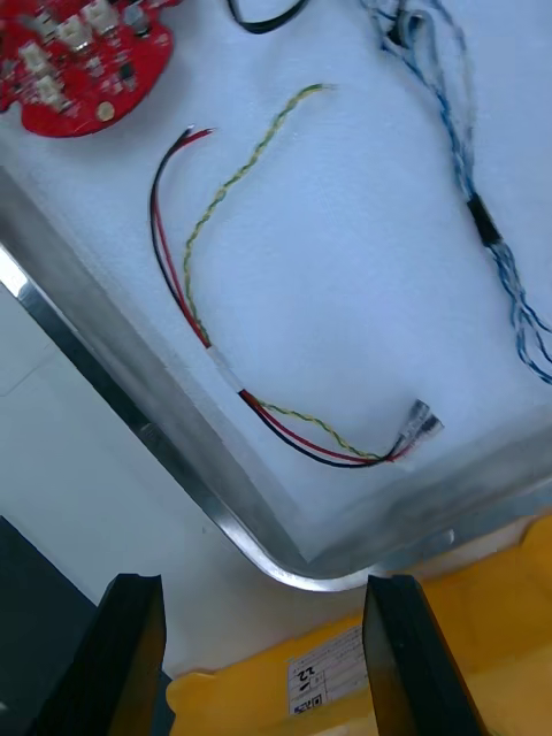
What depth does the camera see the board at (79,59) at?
15.3 centimeters.

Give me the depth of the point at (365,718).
19.1 centimeters.

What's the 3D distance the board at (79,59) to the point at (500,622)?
27.2 centimeters.

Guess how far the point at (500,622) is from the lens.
19.1 centimeters.

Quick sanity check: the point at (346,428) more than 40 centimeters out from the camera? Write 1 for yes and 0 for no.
0

